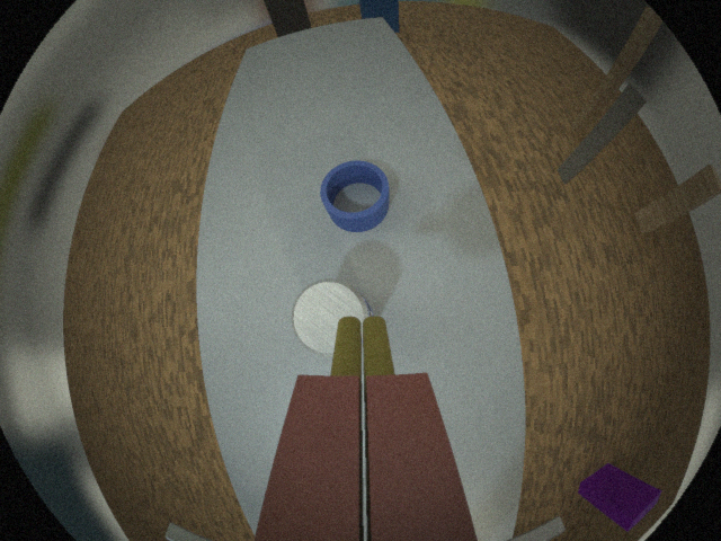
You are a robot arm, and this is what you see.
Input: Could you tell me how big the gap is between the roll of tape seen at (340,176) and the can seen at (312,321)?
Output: 8.8 centimeters
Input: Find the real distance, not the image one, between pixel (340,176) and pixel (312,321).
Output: 22.0 centimeters
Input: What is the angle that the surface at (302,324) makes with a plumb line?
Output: 90°
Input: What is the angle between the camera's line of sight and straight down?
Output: 14°
